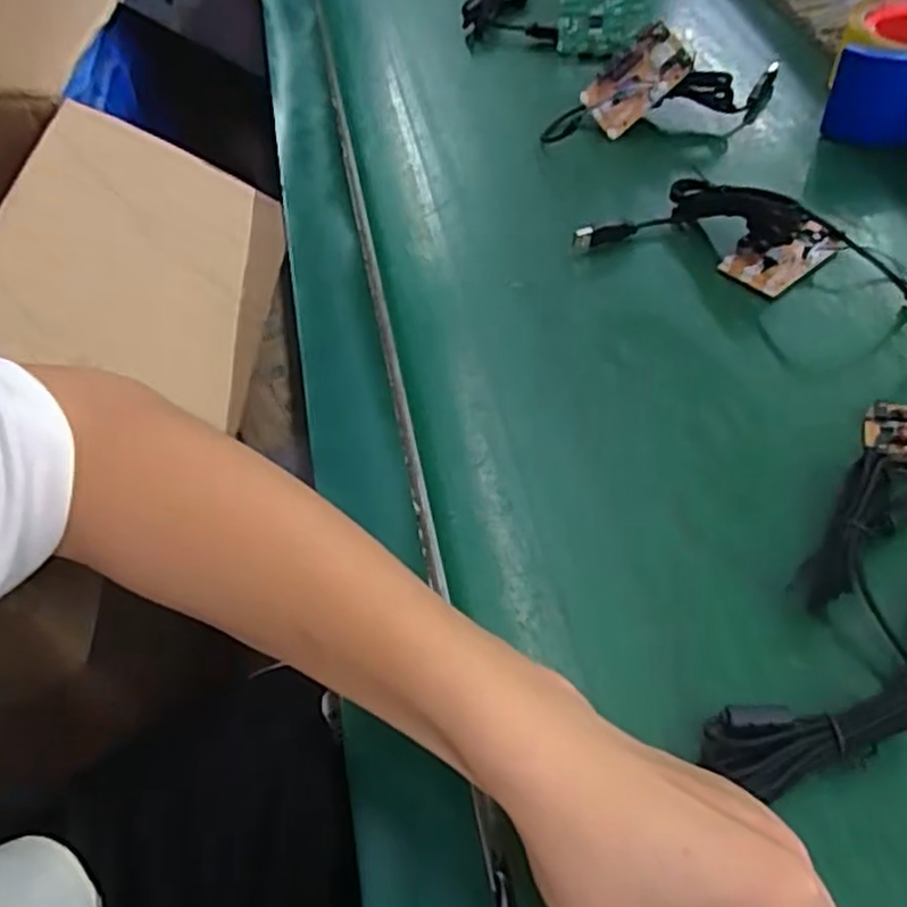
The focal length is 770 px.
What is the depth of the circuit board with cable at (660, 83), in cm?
59.1
